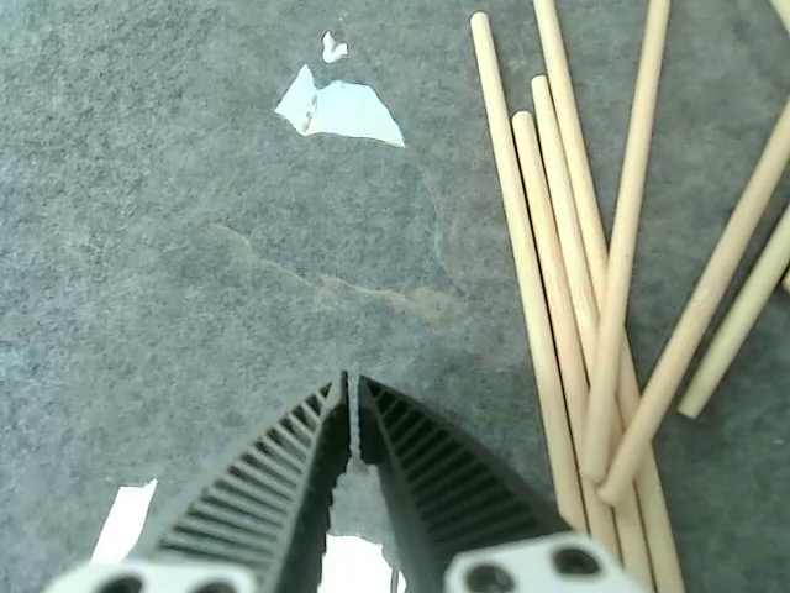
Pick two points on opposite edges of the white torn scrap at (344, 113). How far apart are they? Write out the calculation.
True size ≈ 1.8 cm
Opposite edges: (337, 135), (354, 84)
Size in pixels = sqrt((354 - 337)^2 + (135 - 84)^2) = 54 px
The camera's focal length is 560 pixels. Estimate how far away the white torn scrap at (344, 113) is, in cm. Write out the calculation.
Distance from the camera = focal length * true size / size in pixels = 560 * 1.8 / 54 = 18.7 cm
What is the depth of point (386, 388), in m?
0.123
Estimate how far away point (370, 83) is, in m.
0.177
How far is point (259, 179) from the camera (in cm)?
17.7
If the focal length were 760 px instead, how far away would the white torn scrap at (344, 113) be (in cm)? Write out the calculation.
Distance from the camera = focal length * true size / size in pixels = 760 * 1.8 / 54 = 25.3 cm
